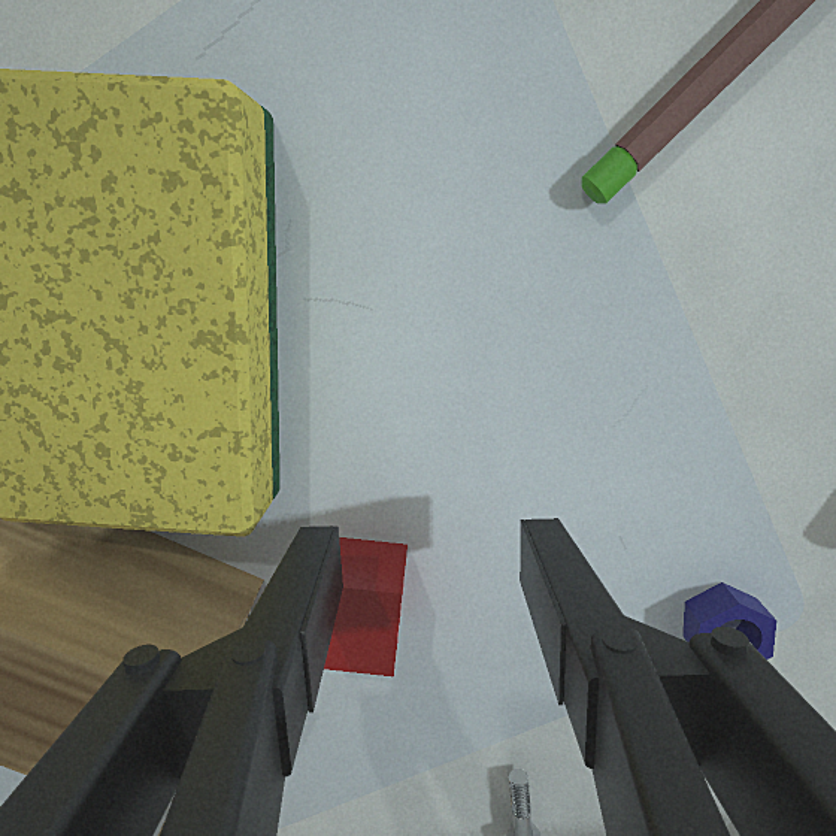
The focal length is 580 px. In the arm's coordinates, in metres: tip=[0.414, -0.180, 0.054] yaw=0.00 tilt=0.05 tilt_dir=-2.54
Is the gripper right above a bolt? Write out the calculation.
Bolt: pixel (520, 805)
Where the gripper would land: (432, 501)
Offset right in the picture ≈ 0.024 m
Offset up in the picture ≈ -0.097 m
Picture right, in the arm's axes = (cos(yaw), sin(yaw)) = (cos(0.00), sin(0.00)) = (1.000, 0.000)
Picture up, in the arm's axes = (-sin(yaw), cos(yaw)) = (0.000, 1.000)
Move = offset right * picture right + offset up * picture up = 0.024 * (1.000, 0.000) + (-0.097) * (0.000, 1.000) = (0.024, -0.097) m
New position = tip + move = (0.414, -0.180) + (0.024, -0.097) = (0.438, -0.277) m
Distance to move = sqrt(0.024^2 + (-0.097)^2) = 0.100 m
Lined up (within 0.02 m)? 0.100 >= 0.02, so no
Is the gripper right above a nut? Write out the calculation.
Nut: pixel (727, 608)
Where the gripper would land: (432, 501)
Offset right in the picture ≈ 0.075 m
Offset up in the picture ≈ -0.027 m
Picture right, in the arm's axes = (cos(yaw), sin(yaw)) = (cos(0.00), sin(0.00)) = (1.000, 0.000)
Picture up, in the arm's axes = (-sin(yaw), cos(yaw)) = (0.000, 1.000)
Move = offset right * picture right + offset up * picture up = 0.075 * (1.000, 0.000) + (-0.027) * (0.000, 1.000) = (0.075, -0.027) m
New position = tip + move = (0.414, -0.180) + (0.075, -0.027) = (0.489, -0.207) m
Distance to move = sqrt(0.075^2 + (-0.027)^2) = 0.080 m
Lined up (within 0.02 m)? 0.080 >= 0.02, so no
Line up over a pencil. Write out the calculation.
Pencil: pixel (690, 96)
Where the gripper would land: (432, 501)
Offset right in the picture ≈ 0.055 m
Offset up in the picture ≈ 0.092 m
Picture right, in the arm's axes = (cos(yaw), sin(yaw)) = (cos(0.00), sin(0.00)) = (1.000, 0.000)
Picture up, in the arm's axes = (-sin(yaw), cos(yaw)) = (0.000, 1.000)
Move = offset right * picture right + offset up * picture up = 0.055 * (1.000, 0.000) + 0.092 * (0.000, 1.000) = (0.055, 0.092) m
New position = tip + move = (0.414, -0.180) + (0.055, 0.092) = (0.469, -0.088) m
Distance to move = sqrt(0.055^2 + 0.092^2) = 0.107 m
Lined up before moving (within 0.02 m)? 0.107 >= 0.02, so no
